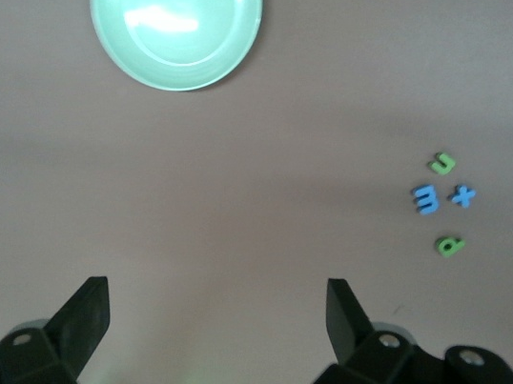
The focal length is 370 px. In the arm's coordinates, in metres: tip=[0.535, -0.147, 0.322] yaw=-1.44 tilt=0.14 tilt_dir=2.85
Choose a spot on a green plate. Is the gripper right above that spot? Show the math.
Green plate: pixel (175, 8)
Spot straight below the gripper: (247, 151)
Offset right in the picture ~ -0.083 m
Offset up in the picture ~ 0.182 m
Picture right, in the arm's axes = (cos(yaw), sin(yaw)) = (cos(-1.44), sin(-1.44)) = (0.130, -0.991)
Picture up, in the arm's axes = (-sin(yaw), cos(yaw)) = (0.991, 0.130)
Move = offset right * picture right + offset up * picture up = -0.083 * (0.130, -0.991) + 0.182 * (0.991, 0.130) = (0.170, 0.106) m
Target = tip + move = (0.535, -0.147) + (0.170, 0.106) = (0.705, -0.041) m
Distance to move = sqrt(0.170**2 + 0.106**2) = 0.200 m
Lined up (within 0.02 m)? 0.200 >= 0.02, so no
